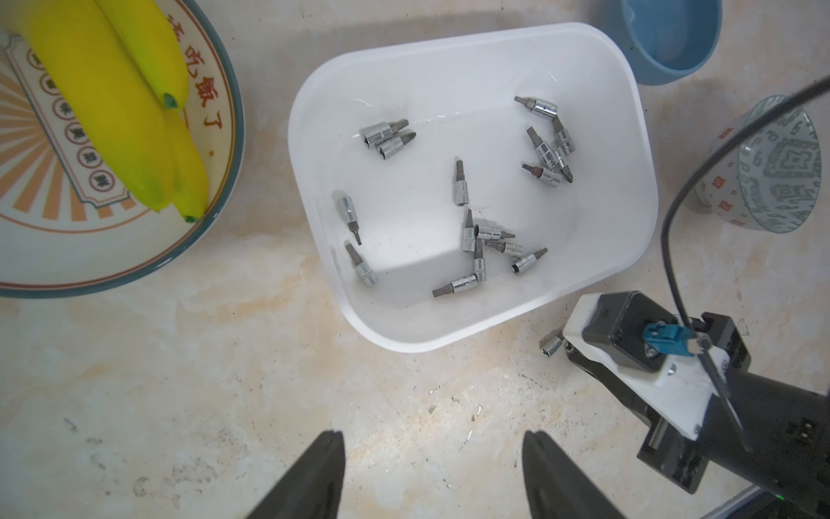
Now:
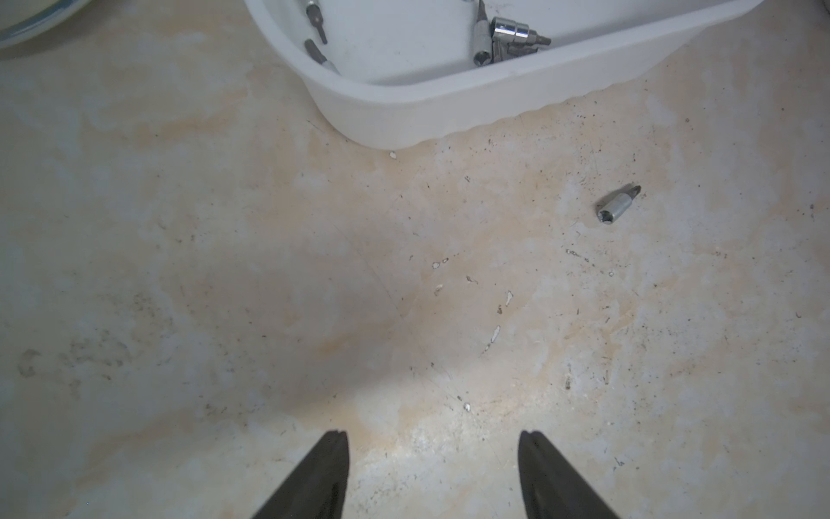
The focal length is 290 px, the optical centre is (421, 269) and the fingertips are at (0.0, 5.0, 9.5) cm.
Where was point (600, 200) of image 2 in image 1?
[543, 338]
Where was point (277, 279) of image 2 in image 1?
[321, 411]
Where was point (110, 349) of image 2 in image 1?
[201, 471]
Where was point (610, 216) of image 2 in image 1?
[546, 351]
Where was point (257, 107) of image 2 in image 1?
[308, 287]
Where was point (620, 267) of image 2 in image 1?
[553, 382]
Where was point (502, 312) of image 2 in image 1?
[474, 420]
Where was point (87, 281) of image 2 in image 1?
[183, 424]
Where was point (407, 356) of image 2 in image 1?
[410, 456]
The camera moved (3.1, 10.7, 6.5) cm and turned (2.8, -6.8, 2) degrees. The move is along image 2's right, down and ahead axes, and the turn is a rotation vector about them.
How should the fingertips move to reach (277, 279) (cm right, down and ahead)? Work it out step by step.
Match in image 1: (321, 411)
Lens distortion: small, but non-square pixels can throw off triangulation
Depth by eye ≈ 15.3 cm
Right of the camera = (x - centre x) × depth / focal length = (277 - 421) × 15.3 / 290 = -7.6 cm
Down from the camera = (y - centre y) × depth / focal length = (279 - 269) × 15.3 / 290 = 0.5 cm
From the fingertips = (right, down, depth) - fingertips = (-7.6, 0.5, 15.3) - (0.0, 5.0, 9.5) = (-7.6, -4.5, 5.8) cm
Between the fingers? no
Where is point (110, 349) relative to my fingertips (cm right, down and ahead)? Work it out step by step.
Match in image 1: (201, 471)
Lens distortion: small
Without the rotation = (201, 471) rotated by (-2.8, 6.8, -2) degrees = (251, 483)
Parallax in x = 251 - 110 = 141 px
Pixels from centre = 251 - 421 = -170 px
Depth = (focal length × move right - pixels from centre × move ahead) / parallax = (290 × 3.1 - (-170) × 6.5) / 141 = (899 - (-1105)) / 141 = 2004 / 141 = 14.2 cm
Right of the camera ≈ -15.3 cm
Down from the camera ≈ 3.6 cm
From the fingertips = (right, down, depth) - fingertips = (-15.3, 3.6, 14.2) - (0.0, 5.0, 9.5) = (-15.3, -1.4, 4.7) cm
Between the fingers? no
